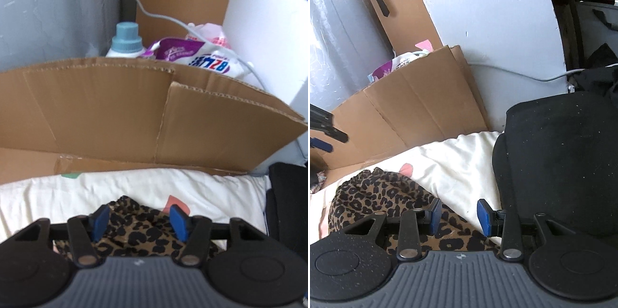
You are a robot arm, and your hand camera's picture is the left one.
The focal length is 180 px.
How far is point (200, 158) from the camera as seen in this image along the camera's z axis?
322 millimetres

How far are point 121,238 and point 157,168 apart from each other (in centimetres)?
16.8

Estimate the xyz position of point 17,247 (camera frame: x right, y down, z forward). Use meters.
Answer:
(-0.058, 0.040, 0.049)

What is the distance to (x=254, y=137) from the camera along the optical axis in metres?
0.237

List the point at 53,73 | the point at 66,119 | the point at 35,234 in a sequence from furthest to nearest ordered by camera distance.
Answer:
the point at 66,119
the point at 53,73
the point at 35,234

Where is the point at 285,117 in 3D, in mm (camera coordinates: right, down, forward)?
(178, -51, 182)

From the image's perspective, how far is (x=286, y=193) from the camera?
300mm

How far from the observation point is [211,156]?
313mm

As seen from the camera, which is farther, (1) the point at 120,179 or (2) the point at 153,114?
(1) the point at 120,179

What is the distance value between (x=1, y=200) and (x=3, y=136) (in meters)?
0.159

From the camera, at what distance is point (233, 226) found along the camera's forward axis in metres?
0.078

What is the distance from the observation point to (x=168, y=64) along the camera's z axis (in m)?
0.203

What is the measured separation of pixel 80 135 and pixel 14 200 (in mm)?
202

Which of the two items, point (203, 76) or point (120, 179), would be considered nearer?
point (203, 76)

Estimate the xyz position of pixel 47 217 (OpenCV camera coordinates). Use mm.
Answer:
(-199, 118, 268)

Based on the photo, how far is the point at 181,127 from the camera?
0.827 ft

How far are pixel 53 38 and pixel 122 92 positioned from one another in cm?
17.2

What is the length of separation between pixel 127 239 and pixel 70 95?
0.751 feet

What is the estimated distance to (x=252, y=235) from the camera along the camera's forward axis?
72 millimetres

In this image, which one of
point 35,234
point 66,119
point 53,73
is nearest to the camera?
point 35,234

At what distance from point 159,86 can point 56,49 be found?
0.200m

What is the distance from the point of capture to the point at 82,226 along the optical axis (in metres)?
0.077

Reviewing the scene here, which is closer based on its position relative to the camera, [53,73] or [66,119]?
[53,73]
